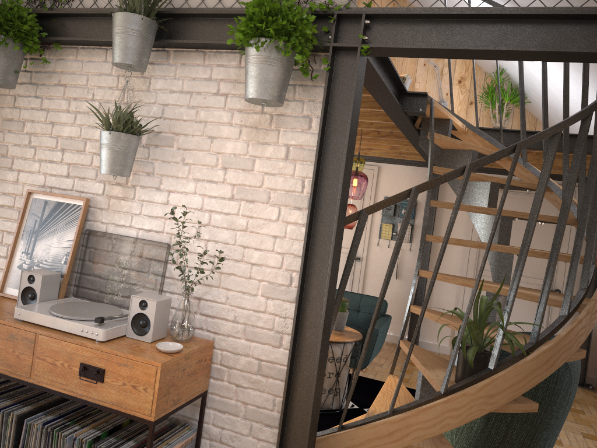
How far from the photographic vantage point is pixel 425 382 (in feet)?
9.03

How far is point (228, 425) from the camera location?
2.42 meters

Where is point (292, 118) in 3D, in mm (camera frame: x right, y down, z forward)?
(-28, -387, 2383)

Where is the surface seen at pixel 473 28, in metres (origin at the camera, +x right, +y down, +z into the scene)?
(0.71, -0.70, 2.09)

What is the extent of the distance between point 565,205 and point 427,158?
3313 millimetres

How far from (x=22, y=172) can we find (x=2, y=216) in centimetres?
29

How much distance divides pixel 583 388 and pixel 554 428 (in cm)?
314

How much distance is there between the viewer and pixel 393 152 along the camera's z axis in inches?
238

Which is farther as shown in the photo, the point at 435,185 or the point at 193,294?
the point at 193,294

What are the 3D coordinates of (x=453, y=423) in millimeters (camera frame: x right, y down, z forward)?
(682, 970, 2268)

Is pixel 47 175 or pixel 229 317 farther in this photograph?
pixel 47 175

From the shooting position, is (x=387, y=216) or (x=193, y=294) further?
(x=387, y=216)

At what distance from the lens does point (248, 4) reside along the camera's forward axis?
6.99ft

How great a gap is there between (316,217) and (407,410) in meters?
0.97

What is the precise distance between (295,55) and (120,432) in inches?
70.8

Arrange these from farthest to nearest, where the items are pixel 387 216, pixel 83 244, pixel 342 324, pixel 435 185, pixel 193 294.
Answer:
pixel 387 216, pixel 342 324, pixel 83 244, pixel 193 294, pixel 435 185

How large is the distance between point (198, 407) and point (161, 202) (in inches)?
39.7

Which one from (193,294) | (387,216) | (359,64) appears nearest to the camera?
(359,64)

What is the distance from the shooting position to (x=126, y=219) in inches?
105

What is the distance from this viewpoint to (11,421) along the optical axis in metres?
2.28

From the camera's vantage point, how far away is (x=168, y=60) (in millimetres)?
2625

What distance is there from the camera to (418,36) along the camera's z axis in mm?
2168

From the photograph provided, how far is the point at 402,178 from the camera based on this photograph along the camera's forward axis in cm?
691
